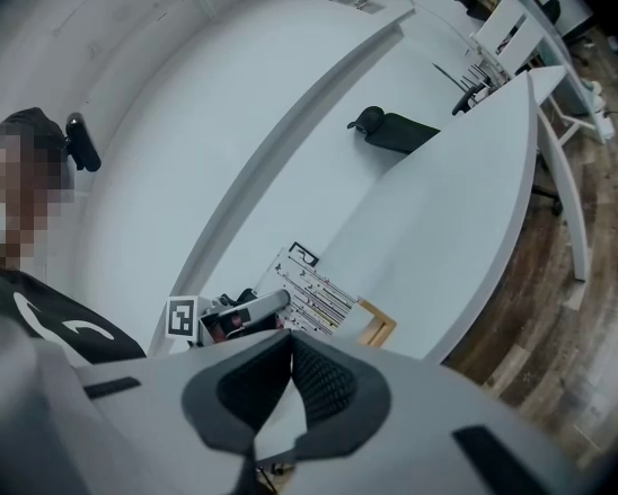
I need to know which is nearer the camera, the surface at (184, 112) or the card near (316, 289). The card near (316, 289).
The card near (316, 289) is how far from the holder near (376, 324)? 9.7 cm.
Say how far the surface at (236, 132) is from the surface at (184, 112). 51.6 cm.
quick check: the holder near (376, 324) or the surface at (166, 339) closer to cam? The holder near (376, 324).
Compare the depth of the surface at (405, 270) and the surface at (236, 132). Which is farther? The surface at (236, 132).
